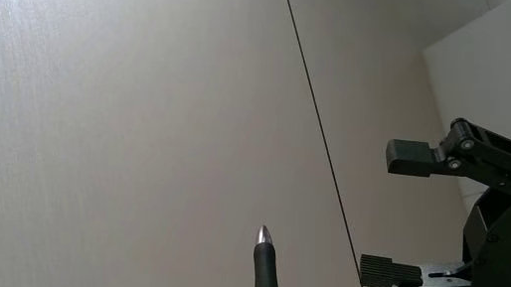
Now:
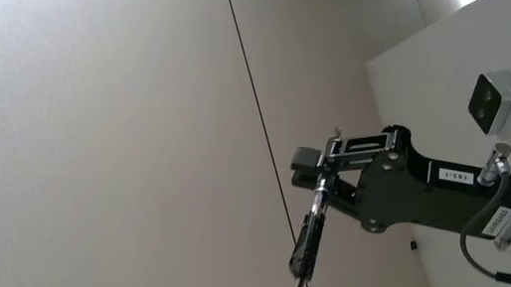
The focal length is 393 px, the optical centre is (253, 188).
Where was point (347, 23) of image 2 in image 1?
[405, 7]
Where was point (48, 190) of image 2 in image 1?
[111, 173]
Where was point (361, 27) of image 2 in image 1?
[419, 11]
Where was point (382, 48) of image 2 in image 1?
[441, 33]
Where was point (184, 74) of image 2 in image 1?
[239, 62]
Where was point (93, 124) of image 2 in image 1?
[153, 110]
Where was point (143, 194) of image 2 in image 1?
[200, 179]
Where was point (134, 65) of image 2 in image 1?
[192, 52]
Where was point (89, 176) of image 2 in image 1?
[149, 160]
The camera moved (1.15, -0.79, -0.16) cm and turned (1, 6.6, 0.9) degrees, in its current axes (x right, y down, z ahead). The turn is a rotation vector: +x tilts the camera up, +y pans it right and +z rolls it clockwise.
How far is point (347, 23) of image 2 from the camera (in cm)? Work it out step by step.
Same point in image 1: (405, 7)
Lens distortion: small
With the camera's turn undone = (405, 7) rotated by (-1, -6.6, -0.9) degrees = (351, 20)
Parallax in x = 351 − 347 = 4 px, too small to triangulate
Depth by eye ≈ 93.3 cm
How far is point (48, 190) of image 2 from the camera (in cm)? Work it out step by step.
Same point in image 1: (111, 173)
Lens distortion: small
With the camera's turn undone = (111, 173) rotated by (-1, -6.6, -0.9) degrees = (57, 182)
Parallax in x = 57 − 48 = 9 px, too small to triangulate
Depth by eye ≈ 37.1 cm
